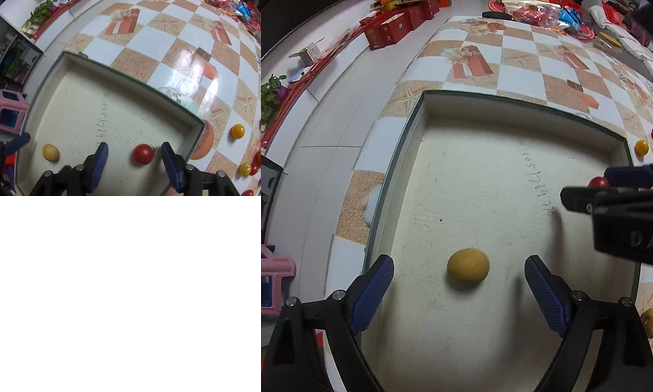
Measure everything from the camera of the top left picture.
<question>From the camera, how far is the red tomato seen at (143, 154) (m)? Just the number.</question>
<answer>0.112</answer>
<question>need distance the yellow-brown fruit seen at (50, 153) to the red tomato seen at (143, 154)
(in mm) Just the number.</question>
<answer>121</answer>
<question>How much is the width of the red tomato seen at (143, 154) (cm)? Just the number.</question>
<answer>2.3</answer>
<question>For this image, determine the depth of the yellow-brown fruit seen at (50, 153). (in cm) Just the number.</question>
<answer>11.9</answer>
